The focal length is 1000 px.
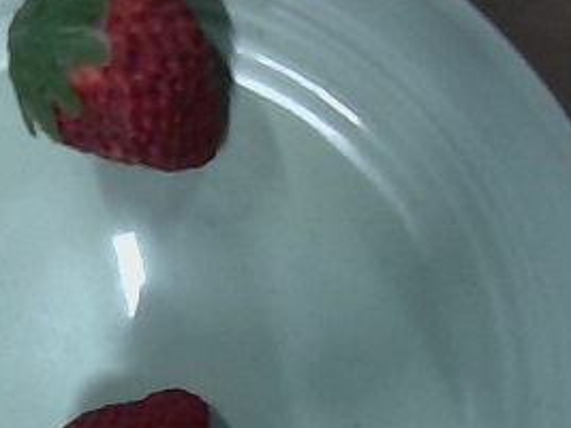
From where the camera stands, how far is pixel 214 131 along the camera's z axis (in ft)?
0.575

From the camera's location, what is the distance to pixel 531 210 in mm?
174

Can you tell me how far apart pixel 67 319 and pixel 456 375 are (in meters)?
0.075

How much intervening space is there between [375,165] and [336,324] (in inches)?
1.21

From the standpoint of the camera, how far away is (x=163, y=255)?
18.7cm

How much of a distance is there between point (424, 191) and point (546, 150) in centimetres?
2.2

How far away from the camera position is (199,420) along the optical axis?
0.187 m

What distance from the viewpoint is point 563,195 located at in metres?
0.170

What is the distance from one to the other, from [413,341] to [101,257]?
0.061 meters

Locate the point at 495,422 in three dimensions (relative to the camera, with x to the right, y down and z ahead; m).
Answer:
(0.039, 0.039, 0.184)

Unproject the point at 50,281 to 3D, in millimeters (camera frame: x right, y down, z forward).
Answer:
(-44, 13, 188)

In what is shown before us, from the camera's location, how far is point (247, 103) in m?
0.180

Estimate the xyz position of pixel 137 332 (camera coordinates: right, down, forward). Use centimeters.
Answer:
(-2.8, 2.3, 19.0)

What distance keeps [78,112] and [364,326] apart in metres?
0.065

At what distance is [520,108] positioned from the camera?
0.545 ft

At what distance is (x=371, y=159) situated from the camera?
0.589 ft

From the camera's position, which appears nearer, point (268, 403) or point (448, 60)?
point (448, 60)

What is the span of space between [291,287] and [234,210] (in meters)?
0.018

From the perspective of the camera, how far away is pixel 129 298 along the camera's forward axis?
0.619 feet
